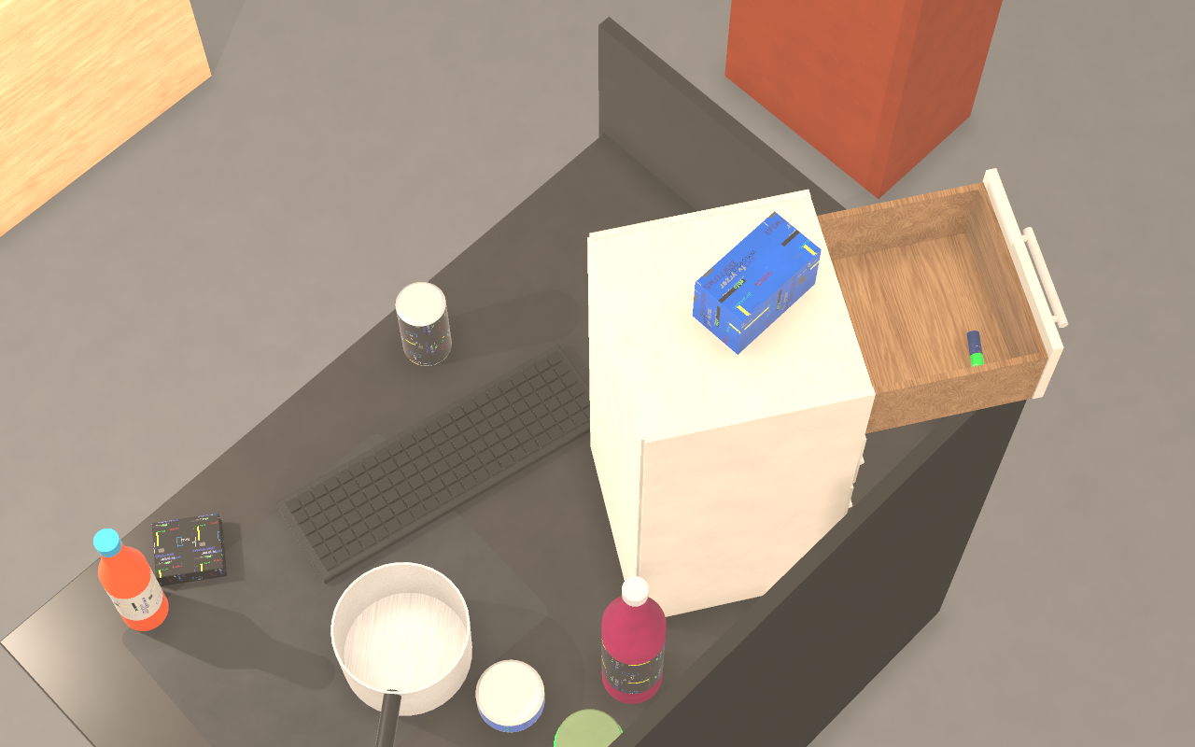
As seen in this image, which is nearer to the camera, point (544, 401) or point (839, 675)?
point (544, 401)

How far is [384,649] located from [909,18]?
1292 millimetres

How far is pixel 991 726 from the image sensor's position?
125.44 inches

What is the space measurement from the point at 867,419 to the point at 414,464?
725 millimetres

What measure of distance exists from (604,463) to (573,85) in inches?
51.29

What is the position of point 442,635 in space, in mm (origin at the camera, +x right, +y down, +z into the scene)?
(-196, 331, 2612)

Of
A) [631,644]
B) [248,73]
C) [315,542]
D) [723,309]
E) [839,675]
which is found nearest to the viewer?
[723,309]

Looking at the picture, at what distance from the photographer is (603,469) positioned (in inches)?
103.09

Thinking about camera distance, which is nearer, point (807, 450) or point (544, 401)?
point (807, 450)

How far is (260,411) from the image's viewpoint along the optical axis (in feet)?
11.269

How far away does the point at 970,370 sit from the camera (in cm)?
221.5

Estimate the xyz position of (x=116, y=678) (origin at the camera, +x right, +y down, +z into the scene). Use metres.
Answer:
(-0.604, 0.383, 2.592)

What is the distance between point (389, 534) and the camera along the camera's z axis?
8.740 ft

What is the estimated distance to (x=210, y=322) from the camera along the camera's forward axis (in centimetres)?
351.1

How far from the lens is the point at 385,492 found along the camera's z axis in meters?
2.687

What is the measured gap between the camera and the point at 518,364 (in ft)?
9.155

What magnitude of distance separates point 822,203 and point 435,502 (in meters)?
0.630
